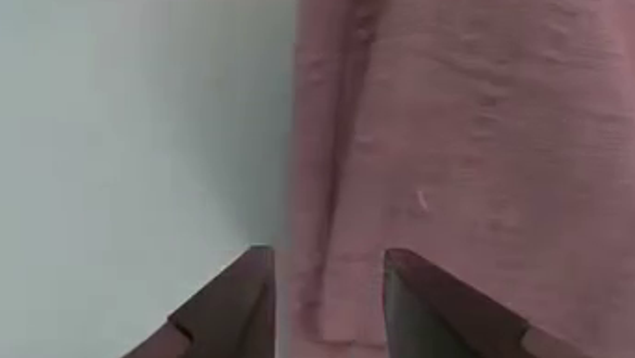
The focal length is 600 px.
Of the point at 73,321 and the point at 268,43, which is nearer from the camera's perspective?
the point at 73,321

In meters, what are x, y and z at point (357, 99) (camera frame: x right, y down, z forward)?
(0.011, -0.022, 0.171)

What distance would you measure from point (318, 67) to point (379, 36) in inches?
0.74

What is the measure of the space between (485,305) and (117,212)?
0.507 feet

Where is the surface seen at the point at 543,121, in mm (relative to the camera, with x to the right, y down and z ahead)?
(67, -17, 186)

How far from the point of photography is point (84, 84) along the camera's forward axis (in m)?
0.226

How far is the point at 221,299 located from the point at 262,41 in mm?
195

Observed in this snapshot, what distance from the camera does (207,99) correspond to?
0.782 ft

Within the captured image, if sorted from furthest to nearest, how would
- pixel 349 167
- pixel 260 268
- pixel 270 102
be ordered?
1. pixel 270 102
2. pixel 349 167
3. pixel 260 268

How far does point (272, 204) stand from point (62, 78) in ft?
0.310

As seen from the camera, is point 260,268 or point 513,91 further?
point 513,91

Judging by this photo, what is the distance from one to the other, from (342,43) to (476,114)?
0.047 meters

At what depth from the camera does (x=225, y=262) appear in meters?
0.209

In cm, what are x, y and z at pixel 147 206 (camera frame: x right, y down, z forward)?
(-6.1, 1.0, 21.1)

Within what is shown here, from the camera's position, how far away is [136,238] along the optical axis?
204mm

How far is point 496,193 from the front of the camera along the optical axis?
191 mm

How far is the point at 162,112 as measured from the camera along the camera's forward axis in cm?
23.0

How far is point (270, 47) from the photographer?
0.259 m

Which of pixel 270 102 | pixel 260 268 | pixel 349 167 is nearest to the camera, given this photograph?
pixel 260 268

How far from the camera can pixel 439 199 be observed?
0.612 ft

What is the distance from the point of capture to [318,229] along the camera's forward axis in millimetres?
182

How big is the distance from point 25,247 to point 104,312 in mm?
34
